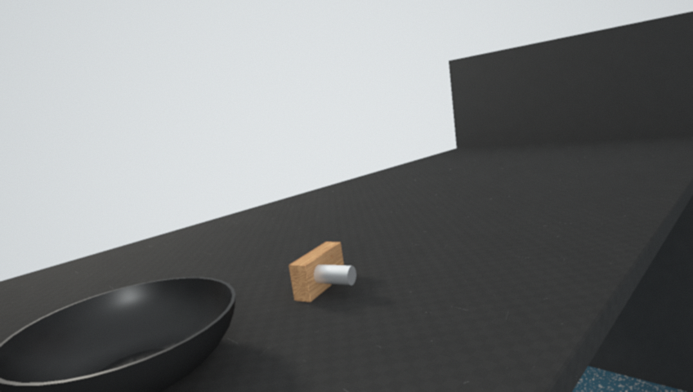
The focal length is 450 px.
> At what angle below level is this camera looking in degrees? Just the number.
10
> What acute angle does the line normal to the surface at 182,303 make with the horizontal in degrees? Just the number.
37
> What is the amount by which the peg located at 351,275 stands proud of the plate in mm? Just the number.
43
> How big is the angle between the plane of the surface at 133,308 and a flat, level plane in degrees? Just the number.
58
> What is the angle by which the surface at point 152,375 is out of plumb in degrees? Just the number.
26
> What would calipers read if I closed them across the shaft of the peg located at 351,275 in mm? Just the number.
21
